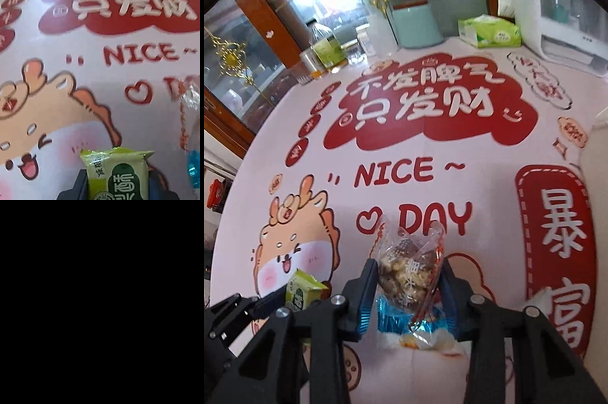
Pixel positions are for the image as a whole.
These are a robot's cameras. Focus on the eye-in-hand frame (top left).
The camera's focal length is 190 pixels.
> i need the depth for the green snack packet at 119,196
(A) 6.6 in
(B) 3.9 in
B
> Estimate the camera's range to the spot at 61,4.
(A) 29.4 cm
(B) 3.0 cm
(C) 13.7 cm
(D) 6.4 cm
A
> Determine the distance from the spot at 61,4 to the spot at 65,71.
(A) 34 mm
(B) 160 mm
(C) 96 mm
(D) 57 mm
B
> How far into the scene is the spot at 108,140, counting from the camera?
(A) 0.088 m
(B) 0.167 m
B
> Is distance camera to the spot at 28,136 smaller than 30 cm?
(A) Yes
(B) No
A
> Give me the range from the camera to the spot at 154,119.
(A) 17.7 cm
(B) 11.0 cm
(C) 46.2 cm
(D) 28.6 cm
A
